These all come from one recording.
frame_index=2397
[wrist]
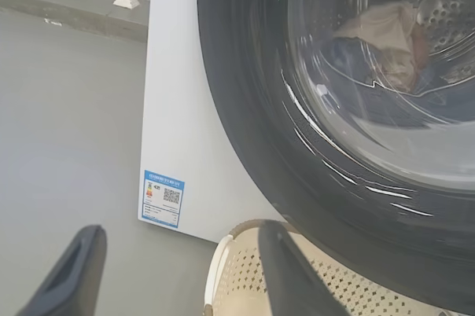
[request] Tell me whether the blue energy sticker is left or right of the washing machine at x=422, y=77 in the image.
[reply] left
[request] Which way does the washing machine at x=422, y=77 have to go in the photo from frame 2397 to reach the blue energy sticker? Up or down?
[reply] down
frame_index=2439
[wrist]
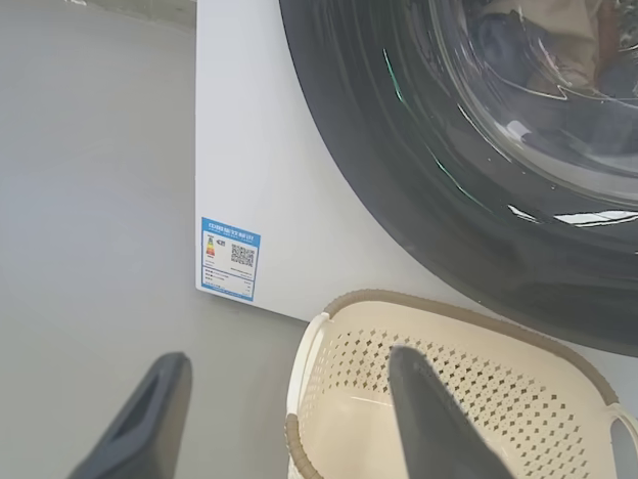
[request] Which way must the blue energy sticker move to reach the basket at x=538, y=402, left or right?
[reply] right
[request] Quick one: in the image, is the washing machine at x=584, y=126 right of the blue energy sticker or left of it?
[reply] right
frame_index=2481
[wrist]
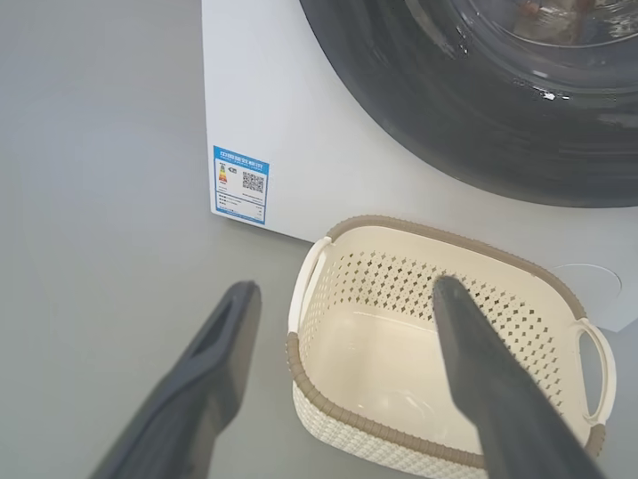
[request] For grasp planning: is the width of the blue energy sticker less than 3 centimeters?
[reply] No.
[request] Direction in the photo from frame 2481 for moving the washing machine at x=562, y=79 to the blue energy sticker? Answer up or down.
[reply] down
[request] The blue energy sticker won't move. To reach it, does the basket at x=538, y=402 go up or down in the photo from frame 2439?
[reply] up
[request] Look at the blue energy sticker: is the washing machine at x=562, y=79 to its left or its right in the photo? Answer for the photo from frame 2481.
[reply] right
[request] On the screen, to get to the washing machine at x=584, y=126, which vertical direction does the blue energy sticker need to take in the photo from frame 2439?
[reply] up
